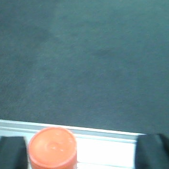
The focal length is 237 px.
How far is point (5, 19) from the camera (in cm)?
58.9
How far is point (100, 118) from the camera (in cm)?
34.5
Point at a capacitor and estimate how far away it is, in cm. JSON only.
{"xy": [53, 168], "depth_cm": 19.9}
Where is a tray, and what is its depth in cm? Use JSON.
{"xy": [116, 156], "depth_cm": 29.6}
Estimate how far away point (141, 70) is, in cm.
43.3
